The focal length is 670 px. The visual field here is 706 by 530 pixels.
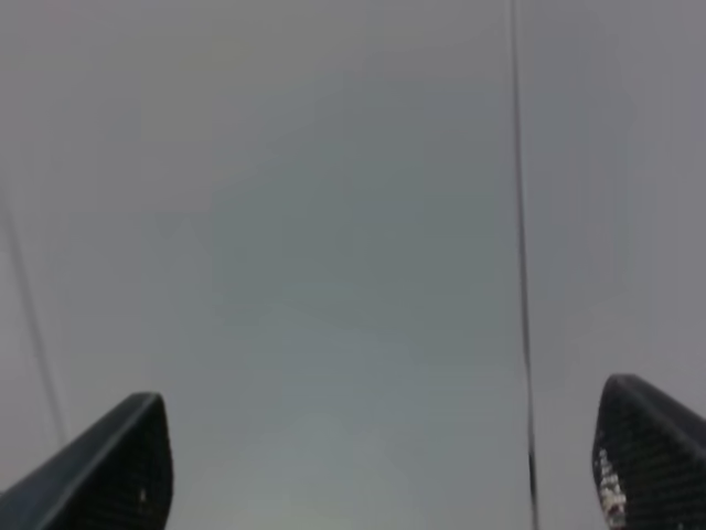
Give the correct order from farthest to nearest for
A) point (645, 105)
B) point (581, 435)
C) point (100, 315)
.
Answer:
1. point (100, 315)
2. point (581, 435)
3. point (645, 105)

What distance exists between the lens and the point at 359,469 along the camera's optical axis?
540 millimetres

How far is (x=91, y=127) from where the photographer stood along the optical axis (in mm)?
514

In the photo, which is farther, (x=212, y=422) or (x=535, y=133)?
(x=212, y=422)

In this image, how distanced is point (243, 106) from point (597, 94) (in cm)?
23.4

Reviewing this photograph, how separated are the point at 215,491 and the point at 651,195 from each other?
424 millimetres

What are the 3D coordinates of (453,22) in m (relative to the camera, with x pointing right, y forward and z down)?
(0.062, 0.416, -0.147)

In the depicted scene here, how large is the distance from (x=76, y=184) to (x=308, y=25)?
0.230m

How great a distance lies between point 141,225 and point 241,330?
113 mm

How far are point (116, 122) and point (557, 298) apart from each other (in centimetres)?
34.4

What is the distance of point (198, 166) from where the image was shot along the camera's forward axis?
49.7 centimetres

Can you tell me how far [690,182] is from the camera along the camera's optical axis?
404 millimetres

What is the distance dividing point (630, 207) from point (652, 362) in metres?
0.106

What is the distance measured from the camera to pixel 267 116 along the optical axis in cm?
46.9

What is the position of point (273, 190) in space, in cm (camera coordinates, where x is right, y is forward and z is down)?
(-5.8, 48.5, -5.2)

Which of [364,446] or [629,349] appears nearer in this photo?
[629,349]

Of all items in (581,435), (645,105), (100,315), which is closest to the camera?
(645,105)

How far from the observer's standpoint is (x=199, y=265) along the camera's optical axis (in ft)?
1.714

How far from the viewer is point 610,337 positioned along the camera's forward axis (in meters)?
0.448

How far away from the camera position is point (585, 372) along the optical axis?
1.514 ft

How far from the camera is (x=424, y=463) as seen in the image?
0.522 m

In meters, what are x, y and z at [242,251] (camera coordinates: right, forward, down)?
(-0.084, 0.508, -0.008)

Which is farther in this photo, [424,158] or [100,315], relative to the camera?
[100,315]
